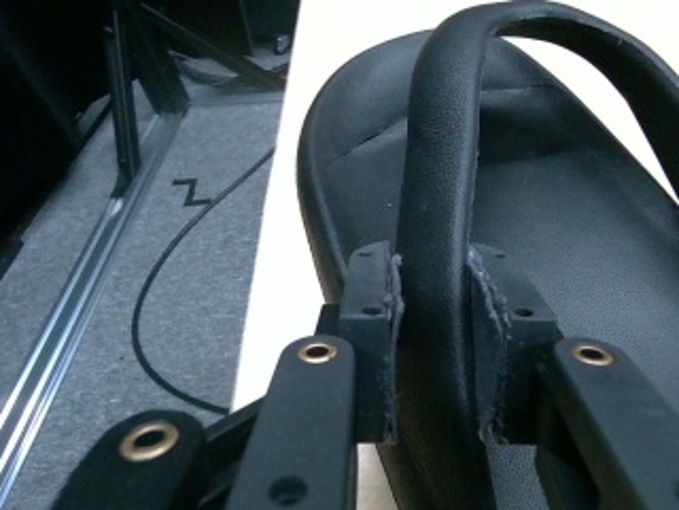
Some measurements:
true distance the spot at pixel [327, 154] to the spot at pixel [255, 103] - 46.6 inches
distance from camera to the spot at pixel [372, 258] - 3.9 inches
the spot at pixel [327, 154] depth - 7.3 inches
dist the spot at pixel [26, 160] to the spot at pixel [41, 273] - 9.4 inches
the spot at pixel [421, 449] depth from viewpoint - 3.4 inches
